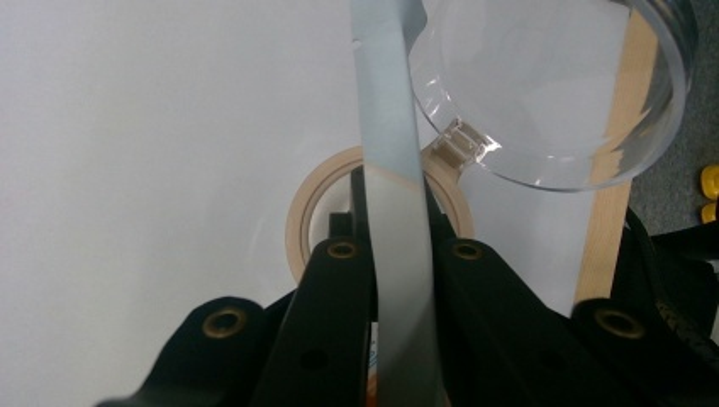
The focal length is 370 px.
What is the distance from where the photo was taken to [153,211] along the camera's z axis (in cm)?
24.5

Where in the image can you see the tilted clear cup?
[550,94]

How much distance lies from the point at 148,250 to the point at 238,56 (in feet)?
0.479

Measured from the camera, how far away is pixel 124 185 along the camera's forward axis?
24.6 cm

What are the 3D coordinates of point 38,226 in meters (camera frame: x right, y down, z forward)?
(-0.212, 0.015, 0.241)

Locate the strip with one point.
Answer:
[385,128]

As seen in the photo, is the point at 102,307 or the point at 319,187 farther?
the point at 102,307

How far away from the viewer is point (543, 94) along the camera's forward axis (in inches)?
10.48

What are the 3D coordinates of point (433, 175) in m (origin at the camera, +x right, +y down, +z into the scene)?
(0.032, -0.012, 0.158)

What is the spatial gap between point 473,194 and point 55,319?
0.942 feet

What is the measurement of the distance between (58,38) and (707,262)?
2.180ft

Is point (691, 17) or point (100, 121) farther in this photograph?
point (100, 121)

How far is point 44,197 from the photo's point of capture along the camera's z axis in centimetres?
24.4

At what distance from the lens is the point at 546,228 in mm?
255

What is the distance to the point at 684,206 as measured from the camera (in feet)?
3.203

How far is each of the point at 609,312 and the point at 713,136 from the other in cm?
132.8

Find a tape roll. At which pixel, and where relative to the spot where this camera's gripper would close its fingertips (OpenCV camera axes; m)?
[300,223], offset (-0.034, 0.006, 0.042)

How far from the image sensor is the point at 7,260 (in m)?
0.238

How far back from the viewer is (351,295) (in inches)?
2.61

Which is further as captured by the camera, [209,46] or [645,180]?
[645,180]
